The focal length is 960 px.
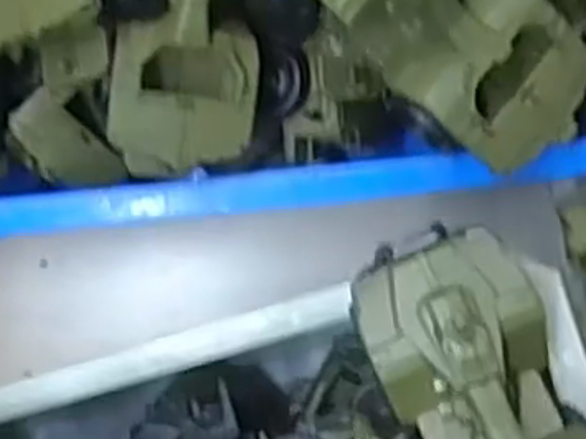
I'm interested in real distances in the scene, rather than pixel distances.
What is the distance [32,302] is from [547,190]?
37.0cm

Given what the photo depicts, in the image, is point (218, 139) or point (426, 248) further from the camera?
point (218, 139)

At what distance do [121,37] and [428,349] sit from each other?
0.218 m

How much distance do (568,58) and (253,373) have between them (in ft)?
0.984

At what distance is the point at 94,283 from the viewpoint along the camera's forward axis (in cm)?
68.1

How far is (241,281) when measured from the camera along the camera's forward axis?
2.252 ft

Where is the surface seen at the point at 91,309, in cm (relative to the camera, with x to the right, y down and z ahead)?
(-14.4, 6.4, 68.2)

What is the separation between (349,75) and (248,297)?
0.223 metres

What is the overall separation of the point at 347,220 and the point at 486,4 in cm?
24.0

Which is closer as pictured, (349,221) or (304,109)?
(304,109)

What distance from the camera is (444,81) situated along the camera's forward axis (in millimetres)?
460

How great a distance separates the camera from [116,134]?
0.490 meters

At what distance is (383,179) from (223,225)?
0.174 metres

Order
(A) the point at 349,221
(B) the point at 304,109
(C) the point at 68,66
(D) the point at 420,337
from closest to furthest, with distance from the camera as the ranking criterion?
(D) the point at 420,337 < (C) the point at 68,66 < (B) the point at 304,109 < (A) the point at 349,221

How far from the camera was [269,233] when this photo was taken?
2.233 ft

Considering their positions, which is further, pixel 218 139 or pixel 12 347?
pixel 12 347

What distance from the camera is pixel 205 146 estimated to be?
1.666 ft

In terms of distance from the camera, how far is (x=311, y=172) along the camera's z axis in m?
0.554

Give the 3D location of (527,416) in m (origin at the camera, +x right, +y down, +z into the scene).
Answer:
(0.108, 0.091, 0.449)

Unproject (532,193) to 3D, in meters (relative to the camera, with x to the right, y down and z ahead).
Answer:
(0.165, -0.018, 0.670)

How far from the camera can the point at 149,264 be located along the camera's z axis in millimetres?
683

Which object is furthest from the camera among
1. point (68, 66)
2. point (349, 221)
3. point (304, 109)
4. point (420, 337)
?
point (349, 221)

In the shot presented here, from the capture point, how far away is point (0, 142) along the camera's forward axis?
56.8cm
